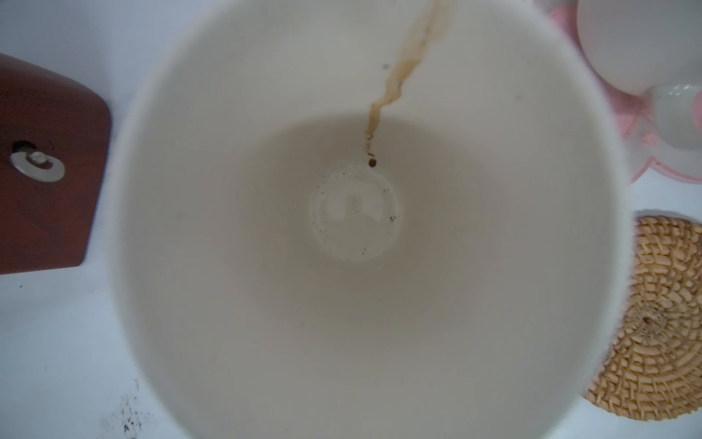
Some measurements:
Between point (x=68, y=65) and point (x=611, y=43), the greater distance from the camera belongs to point (x=68, y=65).
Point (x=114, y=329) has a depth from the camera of 0.166 metres.
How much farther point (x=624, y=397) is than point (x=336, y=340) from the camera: 0.051 metres.
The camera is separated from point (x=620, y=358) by 0.137 metres.
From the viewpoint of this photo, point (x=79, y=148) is 0.145 metres away.
